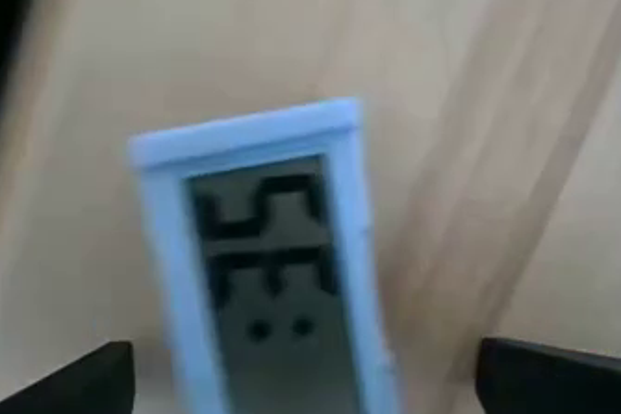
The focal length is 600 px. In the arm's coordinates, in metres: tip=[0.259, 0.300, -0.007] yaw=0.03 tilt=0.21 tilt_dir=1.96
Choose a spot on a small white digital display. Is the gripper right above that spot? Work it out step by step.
Small white digital display: at (278, 297)
Where the gripper would land: (314, 366)
Offset right in the image ≈ -0.007 m
Offset up in the image ≈ 0.015 m
Image right, in the arm's axes = (cos(yaw), sin(yaw)) = (cos(0.03), sin(0.03)) = (1.000, 0.030)
Image up, in the arm's axes = (-sin(yaw), cos(yaw)) = (-0.030, 1.000)
Move = offset right × image right + offset up × image up = -0.007 × (1.000, 0.030) + 0.015 × (-0.030, 1.000) = (-0.007, 0.015) m
Target = tip + move = (0.259, 0.300) + (-0.007, 0.015) = (0.252, 0.315) m
Length of the move = √((-0.007)² + 0.015²) = 0.017 m
Lined up (within 0.02 m)? 0.017 < 0.02, so yes
